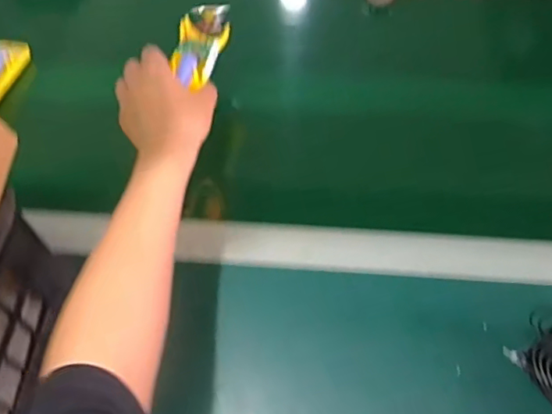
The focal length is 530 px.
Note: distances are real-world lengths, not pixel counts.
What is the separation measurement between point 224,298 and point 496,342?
0.25 m

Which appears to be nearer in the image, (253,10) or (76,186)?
(253,10)

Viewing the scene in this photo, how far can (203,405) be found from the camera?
17.86 inches

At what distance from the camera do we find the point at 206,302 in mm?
505

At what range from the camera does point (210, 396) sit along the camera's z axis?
458 millimetres

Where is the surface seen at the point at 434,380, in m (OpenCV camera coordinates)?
(0.137, 0.151, 0.452)

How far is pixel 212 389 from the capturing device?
461 millimetres

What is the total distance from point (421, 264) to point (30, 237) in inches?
13.94

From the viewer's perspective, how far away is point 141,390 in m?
0.33

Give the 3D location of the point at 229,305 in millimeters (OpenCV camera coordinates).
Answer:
(-44, 94, 502)

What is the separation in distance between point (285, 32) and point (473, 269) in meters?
0.52

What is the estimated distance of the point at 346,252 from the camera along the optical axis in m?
0.53

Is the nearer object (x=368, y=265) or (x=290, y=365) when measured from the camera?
(x=290, y=365)

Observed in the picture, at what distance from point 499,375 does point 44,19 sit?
89.7cm

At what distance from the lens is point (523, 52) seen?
1.06 m

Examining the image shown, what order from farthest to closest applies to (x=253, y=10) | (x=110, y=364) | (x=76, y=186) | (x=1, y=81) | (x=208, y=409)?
(x=76, y=186) → (x=253, y=10) → (x=1, y=81) → (x=208, y=409) → (x=110, y=364)

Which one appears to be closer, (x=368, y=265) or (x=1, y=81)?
(x=368, y=265)

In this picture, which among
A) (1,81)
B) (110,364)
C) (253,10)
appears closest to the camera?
(110,364)

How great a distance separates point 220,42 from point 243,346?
326 mm

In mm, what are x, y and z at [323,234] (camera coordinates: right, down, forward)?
(50, 29, 552)

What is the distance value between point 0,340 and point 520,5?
3.303ft

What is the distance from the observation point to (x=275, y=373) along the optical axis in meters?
0.47

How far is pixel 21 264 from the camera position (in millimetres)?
445
